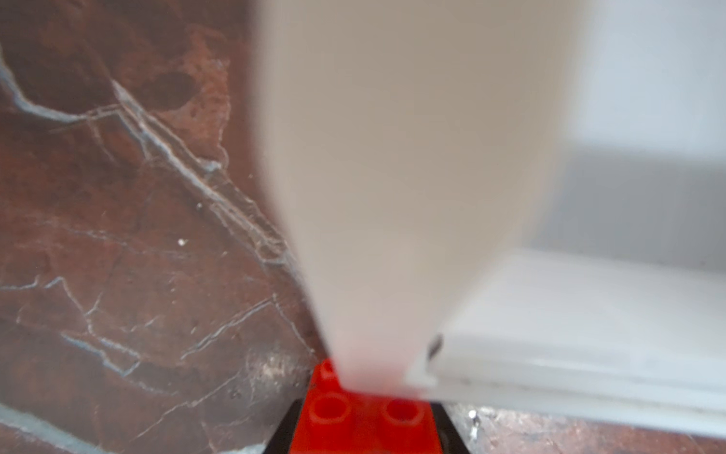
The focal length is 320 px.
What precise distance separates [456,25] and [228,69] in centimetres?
5.9

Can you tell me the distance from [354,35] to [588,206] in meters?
0.072

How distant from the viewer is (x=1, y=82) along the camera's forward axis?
89mm

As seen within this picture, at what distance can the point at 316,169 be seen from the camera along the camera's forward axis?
0.087 metres

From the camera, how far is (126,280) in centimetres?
9.6

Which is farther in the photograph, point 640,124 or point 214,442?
point 214,442

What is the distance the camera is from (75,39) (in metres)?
0.086

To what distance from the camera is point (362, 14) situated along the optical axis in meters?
0.081

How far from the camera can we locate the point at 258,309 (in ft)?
0.312

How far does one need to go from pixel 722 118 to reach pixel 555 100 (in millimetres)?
41

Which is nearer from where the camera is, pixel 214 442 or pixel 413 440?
pixel 413 440

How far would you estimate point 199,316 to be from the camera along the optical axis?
9.6 centimetres

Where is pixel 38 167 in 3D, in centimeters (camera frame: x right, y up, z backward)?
(-9.1, 1.6, -9.2)

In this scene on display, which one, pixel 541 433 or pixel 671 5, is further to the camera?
pixel 541 433

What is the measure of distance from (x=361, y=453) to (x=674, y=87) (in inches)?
4.25

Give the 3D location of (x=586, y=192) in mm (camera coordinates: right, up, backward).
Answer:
(58, 8, -83)

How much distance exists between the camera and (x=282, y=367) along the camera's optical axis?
98 millimetres

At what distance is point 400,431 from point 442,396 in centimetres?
1.4

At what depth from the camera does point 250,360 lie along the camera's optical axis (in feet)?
0.321

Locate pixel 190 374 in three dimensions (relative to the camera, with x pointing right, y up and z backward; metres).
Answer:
(-0.053, -0.042, -0.099)
